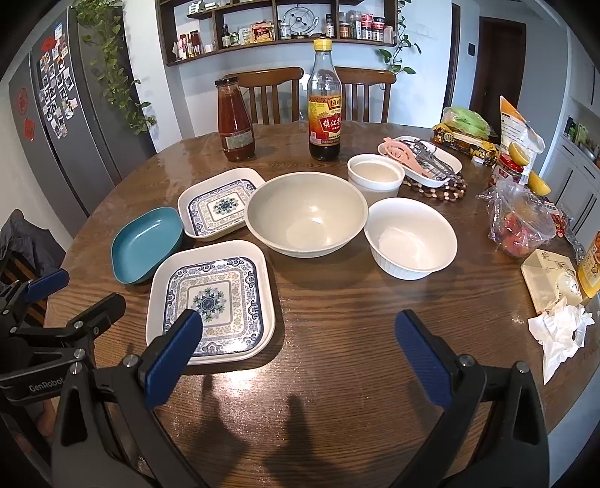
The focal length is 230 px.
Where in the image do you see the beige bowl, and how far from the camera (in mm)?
[306,214], 318 mm

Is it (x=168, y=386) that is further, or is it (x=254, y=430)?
(x=254, y=430)

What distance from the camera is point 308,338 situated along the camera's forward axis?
21.5 cm

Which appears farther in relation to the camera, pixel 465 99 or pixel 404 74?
pixel 465 99

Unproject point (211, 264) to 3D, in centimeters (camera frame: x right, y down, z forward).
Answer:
(-11.4, 2.3, 27.7)

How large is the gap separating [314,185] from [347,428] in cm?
29.4

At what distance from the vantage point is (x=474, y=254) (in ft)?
0.88

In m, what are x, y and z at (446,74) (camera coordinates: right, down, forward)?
(0.962, -1.131, 0.973)

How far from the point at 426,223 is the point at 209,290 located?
0.930 feet

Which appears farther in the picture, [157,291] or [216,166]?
[216,166]

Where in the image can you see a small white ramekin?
(375, 176)

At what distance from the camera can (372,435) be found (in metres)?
0.14

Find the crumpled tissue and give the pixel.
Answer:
(559, 334)

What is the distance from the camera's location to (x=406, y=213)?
280 millimetres

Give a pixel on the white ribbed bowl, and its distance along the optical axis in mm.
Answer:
[411,238], 286 mm

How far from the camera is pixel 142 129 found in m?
1.01

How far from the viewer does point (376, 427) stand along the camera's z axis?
0.493 ft

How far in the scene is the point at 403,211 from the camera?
280mm

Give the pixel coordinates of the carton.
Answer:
(549,278)

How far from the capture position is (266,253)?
0.950ft

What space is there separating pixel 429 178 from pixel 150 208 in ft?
1.65

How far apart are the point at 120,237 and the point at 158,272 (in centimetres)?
13.3
